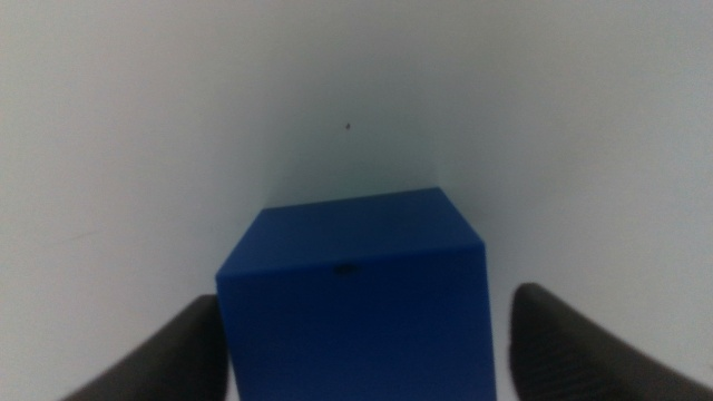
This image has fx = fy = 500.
Q: Please give the three-axis offset from the jaws to the blue cube. Use metres. A rough figure will do.
A: left by 0.00, then up by 0.02, then back by 0.01
